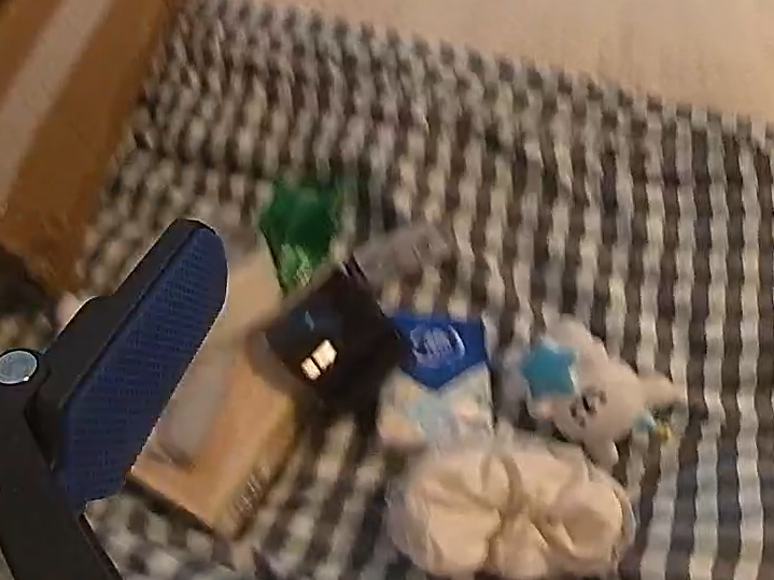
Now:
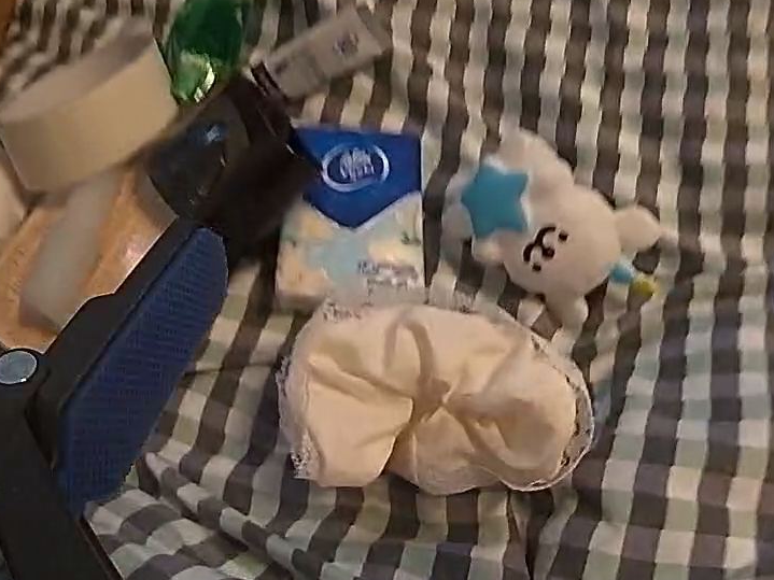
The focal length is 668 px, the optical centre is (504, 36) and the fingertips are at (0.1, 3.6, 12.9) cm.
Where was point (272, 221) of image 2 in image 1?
[370, 384]
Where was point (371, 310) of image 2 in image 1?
[467, 449]
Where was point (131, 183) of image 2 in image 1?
[246, 350]
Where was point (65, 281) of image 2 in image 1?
[200, 430]
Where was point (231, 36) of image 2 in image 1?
[326, 235]
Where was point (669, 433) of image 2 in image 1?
[687, 533]
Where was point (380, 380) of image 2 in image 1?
[479, 498]
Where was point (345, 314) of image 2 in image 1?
[449, 452]
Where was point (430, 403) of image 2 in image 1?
[514, 513]
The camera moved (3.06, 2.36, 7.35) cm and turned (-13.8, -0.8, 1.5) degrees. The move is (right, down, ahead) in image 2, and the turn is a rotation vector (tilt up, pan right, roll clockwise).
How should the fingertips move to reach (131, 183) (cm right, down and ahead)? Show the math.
Same point in image 1: (246, 350)
Lens distortion: too large to triangulate
Depth by eye ≈ 21.6 cm
Right of the camera ≈ -13.9 cm
Down from the camera ≈ 5.5 cm
Offset = (right, down, depth) − fingertips = (-13.9, 5.5, 21.6) − (0.1, 3.6, 12.9) = (-14.0, 1.9, 8.7) cm
Is that point where the fingertips would close? no
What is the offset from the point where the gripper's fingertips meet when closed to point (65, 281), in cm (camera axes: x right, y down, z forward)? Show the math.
Same point in image 1: (200, 430)
Lens distortion: too large to triangulate
Depth by eye ≈ 18.2 cm
Right of the camera ≈ -15.2 cm
Down from the camera ≈ 8.5 cm
Offset = (right, down, depth) − fingertips = (-15.2, 8.5, 18.2) − (0.1, 3.6, 12.9) = (-15.3, 4.9, 5.3) cm
Is that point where the fingertips would close? no
